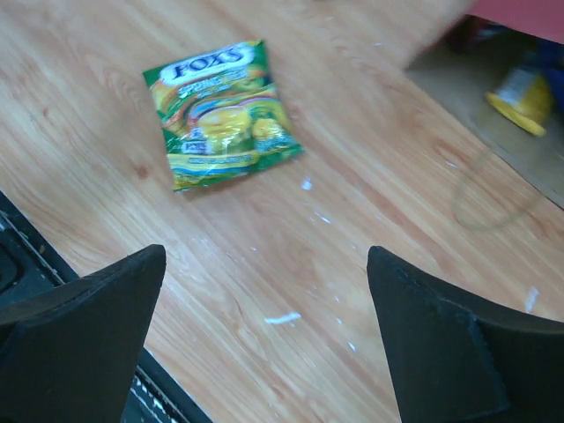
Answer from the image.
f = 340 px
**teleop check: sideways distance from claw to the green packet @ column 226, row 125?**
1.8 in to the left.

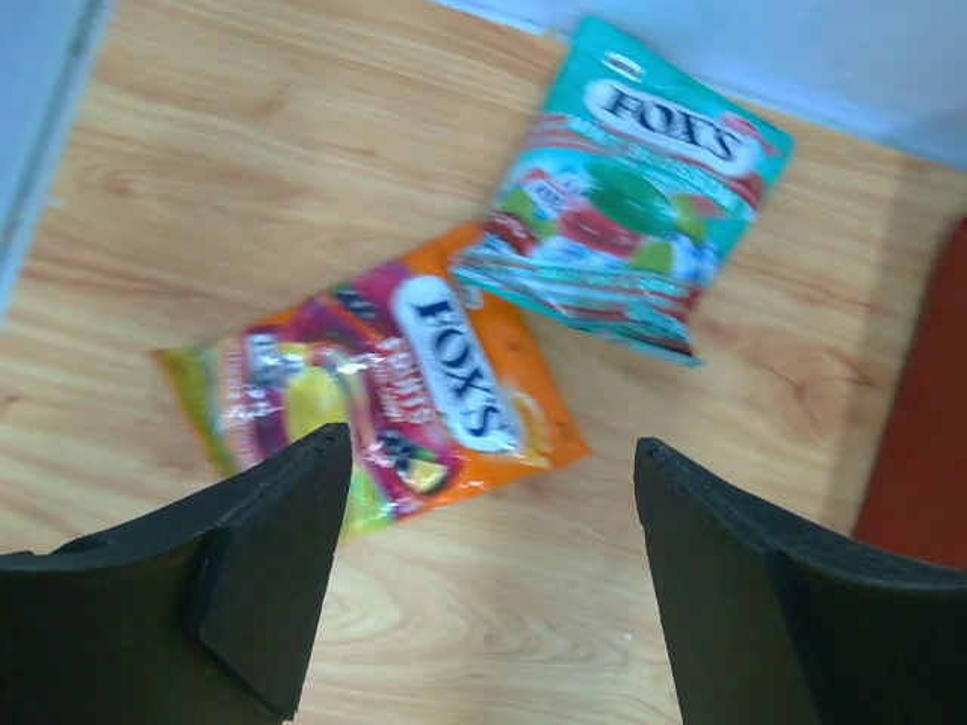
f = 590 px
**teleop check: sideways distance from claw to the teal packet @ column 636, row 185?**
2.8 in to the right.

